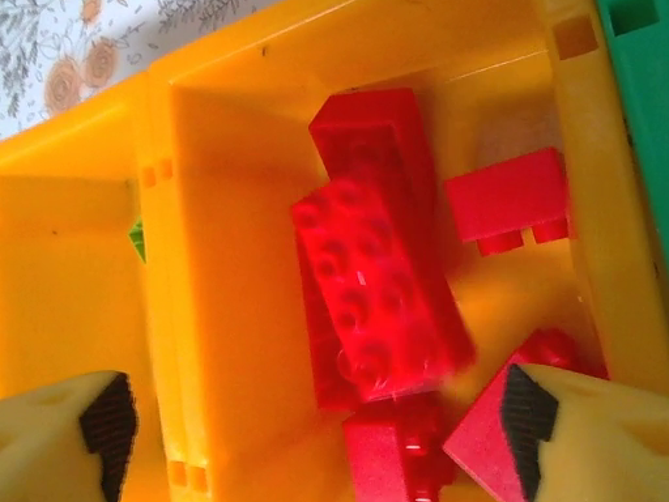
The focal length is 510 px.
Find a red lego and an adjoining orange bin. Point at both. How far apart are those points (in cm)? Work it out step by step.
Red lego: at (505, 198), depth ≈ 14.5 cm
Adjoining orange bin: at (472, 15), depth ≈ 13.3 cm
Offset in the image plane ≈ 5.0 cm
Depth offset = 14.5 − 13.3 = 1.2 cm
Distance = √(offset in the image plane² + depth offset²) = √(5.0² + 1.2²) = 5.1 cm
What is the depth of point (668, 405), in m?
0.072
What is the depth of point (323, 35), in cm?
13.4
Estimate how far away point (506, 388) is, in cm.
9.3
